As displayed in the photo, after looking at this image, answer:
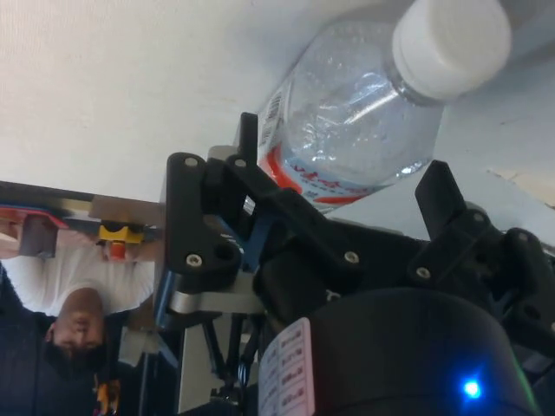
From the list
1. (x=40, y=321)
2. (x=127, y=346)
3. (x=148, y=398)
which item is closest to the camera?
(x=40, y=321)

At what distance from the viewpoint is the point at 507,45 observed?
0.153 metres

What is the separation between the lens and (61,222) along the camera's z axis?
4.033 feet

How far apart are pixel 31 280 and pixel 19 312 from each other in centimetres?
245.0

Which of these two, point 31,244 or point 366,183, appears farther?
point 31,244

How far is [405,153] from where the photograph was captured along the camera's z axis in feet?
0.648

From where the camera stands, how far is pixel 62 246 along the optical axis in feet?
5.852

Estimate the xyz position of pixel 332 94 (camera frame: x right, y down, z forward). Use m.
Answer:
(0.020, -0.046, 0.196)

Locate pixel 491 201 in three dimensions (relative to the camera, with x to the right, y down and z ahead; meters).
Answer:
(0.205, -0.015, 0.513)

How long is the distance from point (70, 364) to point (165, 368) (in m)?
2.627

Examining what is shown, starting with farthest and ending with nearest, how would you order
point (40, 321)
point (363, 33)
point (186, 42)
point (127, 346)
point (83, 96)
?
1. point (127, 346)
2. point (40, 321)
3. point (83, 96)
4. point (186, 42)
5. point (363, 33)

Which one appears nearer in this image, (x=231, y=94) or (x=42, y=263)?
(x=231, y=94)

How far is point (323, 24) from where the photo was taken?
21.6cm

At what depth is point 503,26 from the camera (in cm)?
15.2

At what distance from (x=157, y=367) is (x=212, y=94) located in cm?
429.9

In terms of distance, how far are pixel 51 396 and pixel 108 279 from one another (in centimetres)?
265.3

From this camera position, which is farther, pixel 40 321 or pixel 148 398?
pixel 148 398

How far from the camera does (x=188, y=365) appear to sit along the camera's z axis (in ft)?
4.510

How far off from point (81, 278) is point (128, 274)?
16.6 centimetres

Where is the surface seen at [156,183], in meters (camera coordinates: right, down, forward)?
(-0.131, -0.036, 0.563)

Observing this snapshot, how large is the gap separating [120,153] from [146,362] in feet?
13.439

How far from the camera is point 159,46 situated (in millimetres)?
248

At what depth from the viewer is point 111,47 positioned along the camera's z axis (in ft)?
0.830
